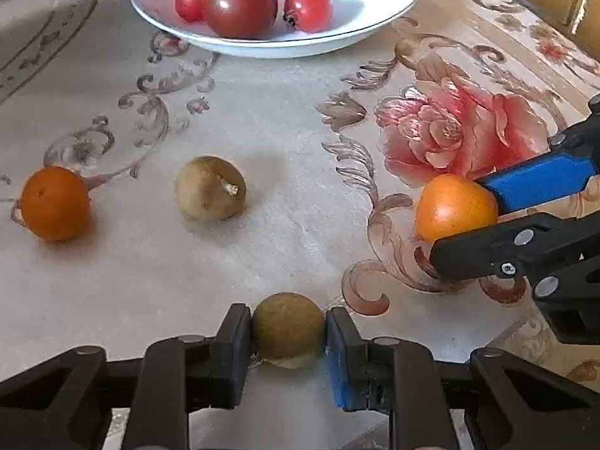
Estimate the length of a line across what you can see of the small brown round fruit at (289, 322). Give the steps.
Physical span ≈ 2.5 cm
Edges: (289, 292), (289, 369)
Span in the image = 369 − 292 = 77 px
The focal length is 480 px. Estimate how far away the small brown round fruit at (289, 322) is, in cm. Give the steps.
Depth = focal length × physical span ÷ span in the image = 480 × 2.5 ÷ 77 = 15.6 cm
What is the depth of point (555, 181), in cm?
16.1
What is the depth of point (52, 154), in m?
0.221
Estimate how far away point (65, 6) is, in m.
0.305
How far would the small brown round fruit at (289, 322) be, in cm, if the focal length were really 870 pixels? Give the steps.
Depth = focal length × physical span ÷ span in the image = 870 × 2.5 ÷ 77 = 28.2 cm
